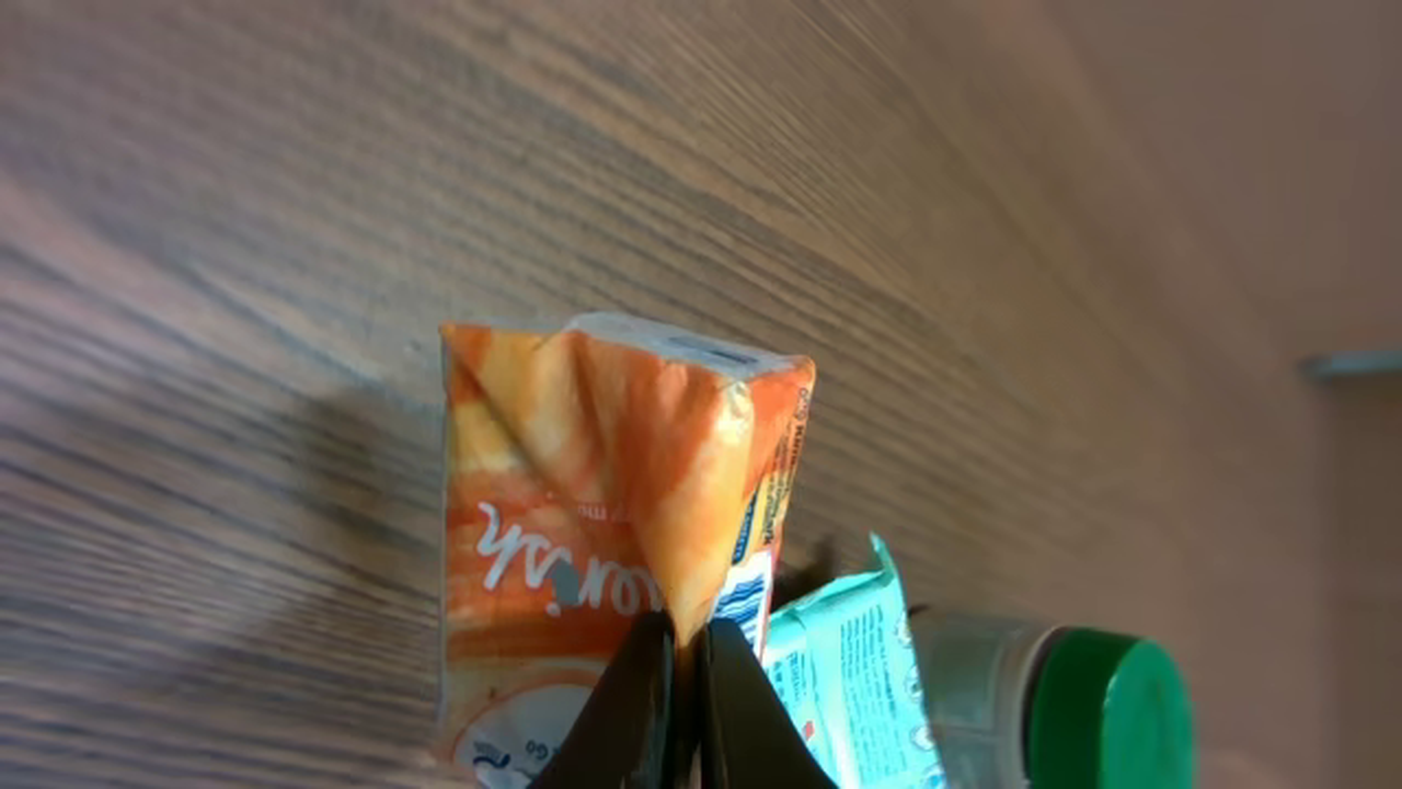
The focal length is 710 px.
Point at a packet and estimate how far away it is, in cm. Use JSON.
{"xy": [625, 426], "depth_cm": 9.0}
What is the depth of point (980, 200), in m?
0.35
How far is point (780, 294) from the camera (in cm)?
26.1
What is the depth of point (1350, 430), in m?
0.68
